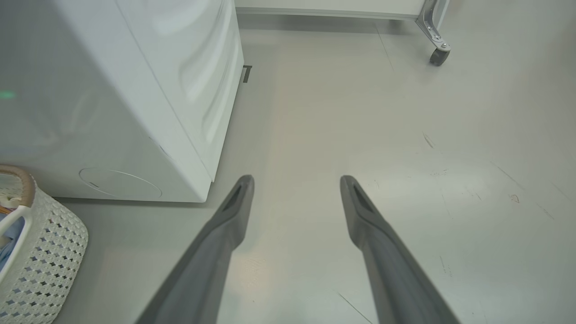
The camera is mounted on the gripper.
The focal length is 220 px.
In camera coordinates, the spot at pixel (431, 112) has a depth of 54 cm.
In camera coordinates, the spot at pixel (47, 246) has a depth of 27 cm.
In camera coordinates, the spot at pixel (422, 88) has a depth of 59 cm.
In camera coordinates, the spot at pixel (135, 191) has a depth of 34 cm.
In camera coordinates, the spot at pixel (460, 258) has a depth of 35 cm.
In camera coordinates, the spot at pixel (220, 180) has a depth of 43 cm.
